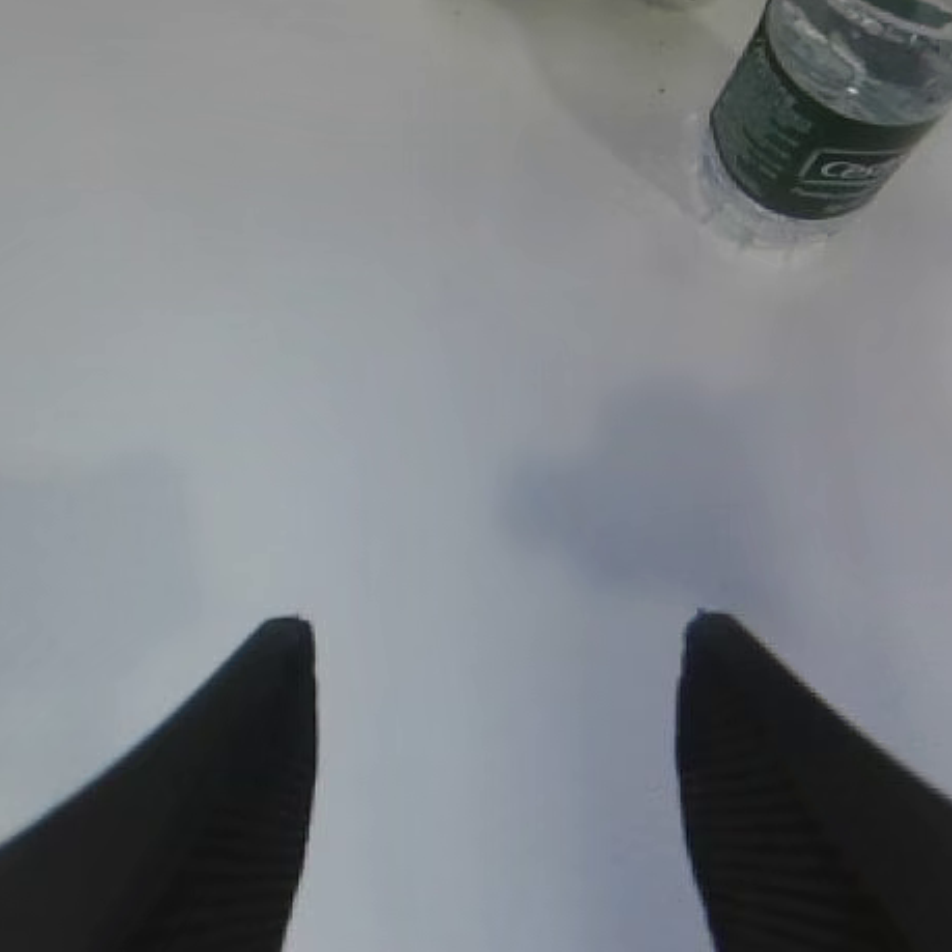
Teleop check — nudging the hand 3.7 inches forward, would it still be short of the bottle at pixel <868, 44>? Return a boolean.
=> true
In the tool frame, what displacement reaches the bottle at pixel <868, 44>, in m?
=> right: 0.092 metres, up: 0.068 metres and forward: 0.168 metres
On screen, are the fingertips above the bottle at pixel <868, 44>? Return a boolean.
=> false
